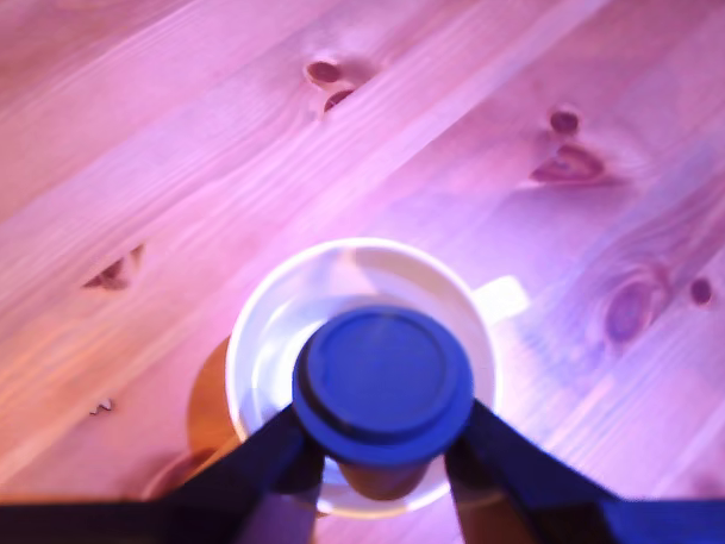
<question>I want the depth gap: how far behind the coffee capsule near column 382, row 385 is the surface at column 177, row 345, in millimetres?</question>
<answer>140</answer>
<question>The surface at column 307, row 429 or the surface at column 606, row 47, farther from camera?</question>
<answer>surface at column 606, row 47</answer>
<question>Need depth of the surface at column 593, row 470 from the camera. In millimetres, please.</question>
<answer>237</answer>
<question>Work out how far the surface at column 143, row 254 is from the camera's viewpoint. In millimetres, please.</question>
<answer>244</answer>
